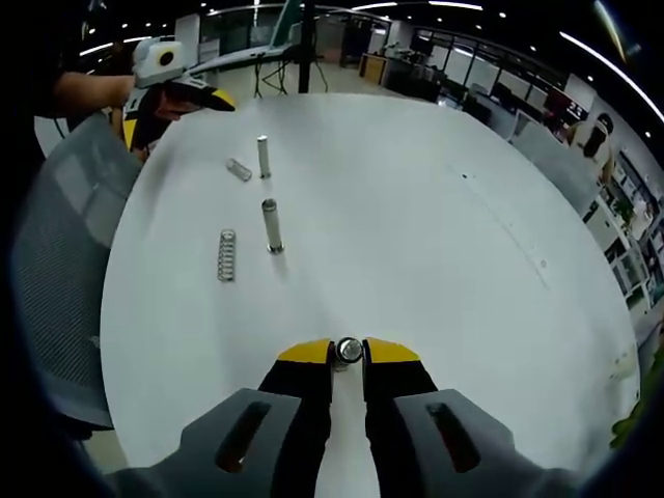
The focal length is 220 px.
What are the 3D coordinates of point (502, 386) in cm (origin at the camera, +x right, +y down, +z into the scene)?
(15.9, 13.9, 13.7)

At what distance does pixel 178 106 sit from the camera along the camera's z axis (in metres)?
0.226

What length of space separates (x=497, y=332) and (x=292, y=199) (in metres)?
0.278

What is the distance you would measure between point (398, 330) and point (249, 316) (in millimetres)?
125

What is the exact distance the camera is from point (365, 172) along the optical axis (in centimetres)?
30.8

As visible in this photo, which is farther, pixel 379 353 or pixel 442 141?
pixel 442 141

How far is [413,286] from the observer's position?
0.201 meters

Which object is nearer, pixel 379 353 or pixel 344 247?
pixel 379 353

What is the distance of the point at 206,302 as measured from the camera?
162 millimetres

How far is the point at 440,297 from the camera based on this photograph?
0.196m

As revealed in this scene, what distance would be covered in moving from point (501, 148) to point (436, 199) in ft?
1.976

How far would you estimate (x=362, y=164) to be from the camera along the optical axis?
0.322m

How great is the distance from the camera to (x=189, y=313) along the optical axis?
152mm

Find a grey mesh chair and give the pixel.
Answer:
[62,240]

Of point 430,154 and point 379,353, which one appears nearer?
point 379,353

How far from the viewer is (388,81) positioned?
3.657 meters

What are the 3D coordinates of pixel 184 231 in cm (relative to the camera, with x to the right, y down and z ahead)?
(-17.7, -1.5, 20.3)

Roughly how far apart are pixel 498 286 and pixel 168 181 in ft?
1.586
